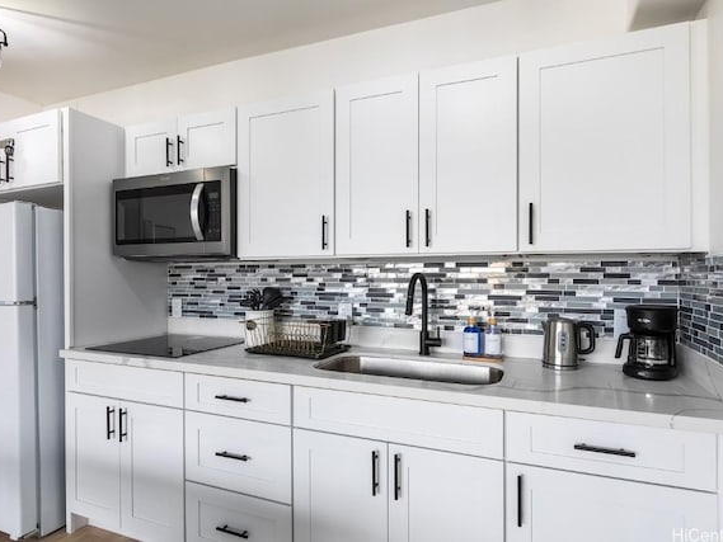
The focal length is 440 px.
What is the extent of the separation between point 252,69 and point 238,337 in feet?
4.99

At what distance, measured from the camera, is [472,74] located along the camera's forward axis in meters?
1.67

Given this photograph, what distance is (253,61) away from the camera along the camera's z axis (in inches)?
96.4

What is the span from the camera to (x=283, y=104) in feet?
6.58

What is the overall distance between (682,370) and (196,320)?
2427mm

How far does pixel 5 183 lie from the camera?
8.02 ft

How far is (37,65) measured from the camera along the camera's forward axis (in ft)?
8.29

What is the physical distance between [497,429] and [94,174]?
2.24m

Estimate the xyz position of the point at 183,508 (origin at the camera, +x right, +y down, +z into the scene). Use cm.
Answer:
(-75, 100, 185)

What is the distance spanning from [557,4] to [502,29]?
0.23 meters

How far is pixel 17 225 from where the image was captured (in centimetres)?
207

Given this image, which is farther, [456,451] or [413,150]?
[413,150]

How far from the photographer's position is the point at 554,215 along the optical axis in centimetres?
156

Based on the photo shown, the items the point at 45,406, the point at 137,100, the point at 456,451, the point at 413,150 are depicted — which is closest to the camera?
the point at 456,451

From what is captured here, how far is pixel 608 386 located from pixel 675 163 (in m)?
0.77

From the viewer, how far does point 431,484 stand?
4.64 ft

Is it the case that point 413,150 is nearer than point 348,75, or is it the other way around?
point 413,150

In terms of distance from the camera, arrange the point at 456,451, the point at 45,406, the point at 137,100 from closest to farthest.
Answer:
1. the point at 456,451
2. the point at 45,406
3. the point at 137,100

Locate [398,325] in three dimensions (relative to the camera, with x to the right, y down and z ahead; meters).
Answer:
(0.18, 0.27, 2.12)

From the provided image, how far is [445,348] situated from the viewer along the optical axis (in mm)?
2024

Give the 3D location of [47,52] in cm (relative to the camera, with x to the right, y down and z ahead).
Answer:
(-169, -118, 238)

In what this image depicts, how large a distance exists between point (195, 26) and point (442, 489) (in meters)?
2.28

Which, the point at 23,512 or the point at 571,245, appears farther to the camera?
the point at 23,512
